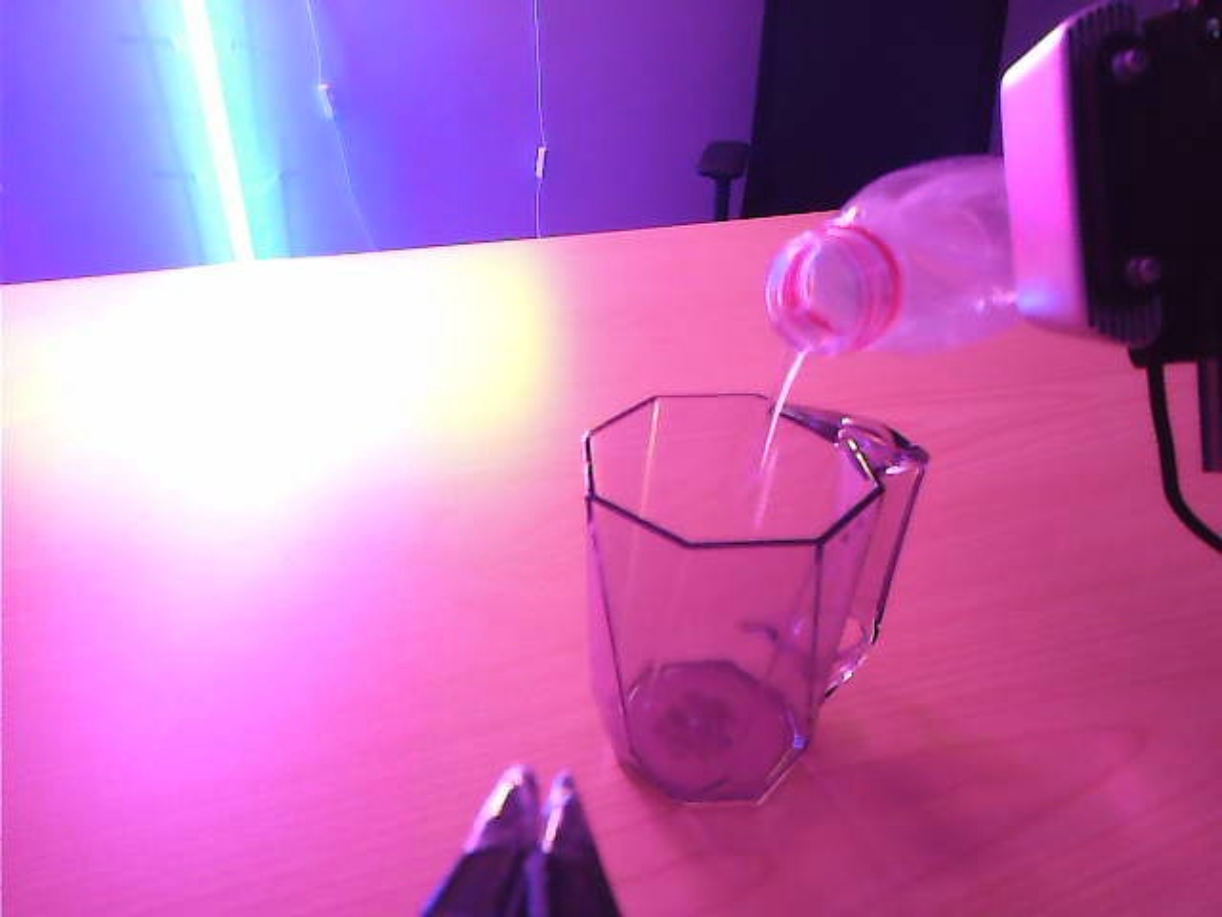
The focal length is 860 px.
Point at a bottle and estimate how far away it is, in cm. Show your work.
Location: (909, 272)
Opposite edges: (772, 269), (1008, 247)
Size in pixels = √((1008 − 772)² + (269 − 247)²) = 237 px
Actual size ≈ 6.1 cm
Depth = focal length × actual size / size in pixels = 860 × 6.1 / 237 = 22.1 cm
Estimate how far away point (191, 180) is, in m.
1.63
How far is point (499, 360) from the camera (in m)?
0.53
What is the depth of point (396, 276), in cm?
64.6
